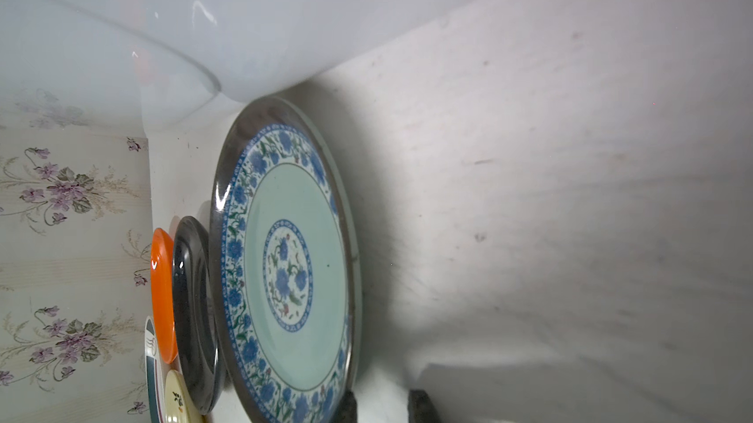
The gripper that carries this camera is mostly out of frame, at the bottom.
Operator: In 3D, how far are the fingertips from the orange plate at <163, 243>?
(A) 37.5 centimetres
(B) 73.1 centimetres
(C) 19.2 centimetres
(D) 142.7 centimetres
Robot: A
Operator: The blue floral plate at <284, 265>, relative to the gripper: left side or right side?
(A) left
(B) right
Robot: A
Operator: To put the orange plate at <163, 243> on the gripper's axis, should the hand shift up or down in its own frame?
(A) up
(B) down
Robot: B
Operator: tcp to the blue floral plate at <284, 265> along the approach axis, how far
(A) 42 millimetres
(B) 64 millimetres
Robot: B
